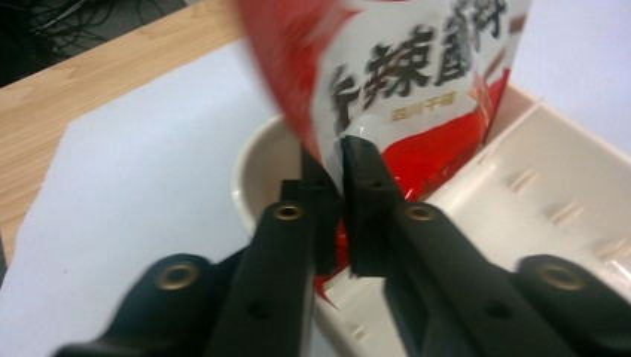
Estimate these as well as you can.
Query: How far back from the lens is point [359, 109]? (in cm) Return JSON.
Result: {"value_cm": 9.4}
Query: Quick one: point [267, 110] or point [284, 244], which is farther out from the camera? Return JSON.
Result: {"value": "point [267, 110]"}
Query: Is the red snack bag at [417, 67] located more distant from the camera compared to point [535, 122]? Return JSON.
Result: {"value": false}
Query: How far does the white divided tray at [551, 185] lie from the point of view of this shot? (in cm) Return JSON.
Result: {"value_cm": 16.5}
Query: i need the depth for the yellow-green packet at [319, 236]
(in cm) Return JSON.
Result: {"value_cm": null}
